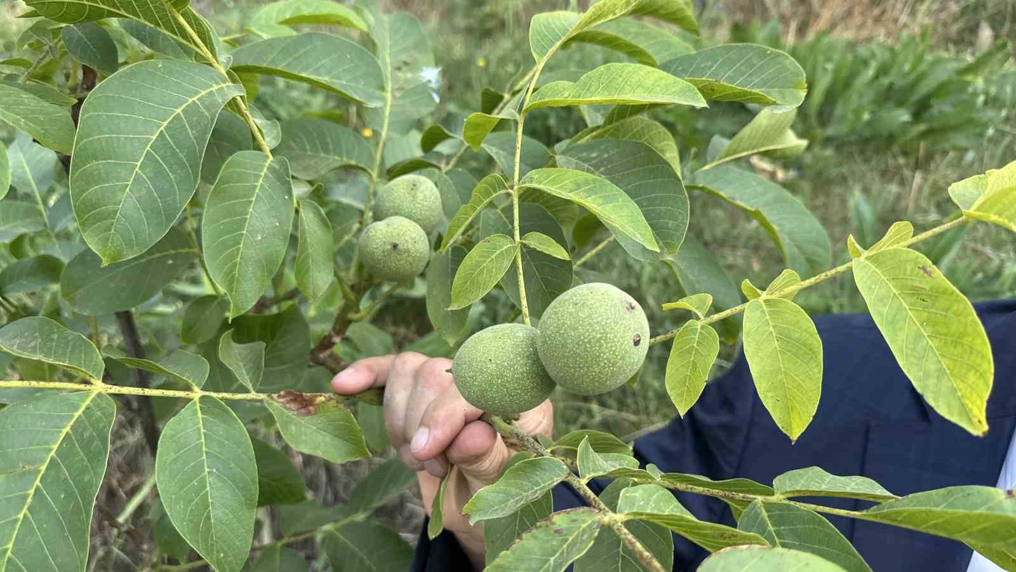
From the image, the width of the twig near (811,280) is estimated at 0.3 centimeters.
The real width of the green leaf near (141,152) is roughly 5.5 centimeters.
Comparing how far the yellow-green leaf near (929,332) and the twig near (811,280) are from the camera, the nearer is the yellow-green leaf.
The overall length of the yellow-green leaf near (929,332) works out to 7.7 centimeters.
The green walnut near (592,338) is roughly 4.6 centimeters across.
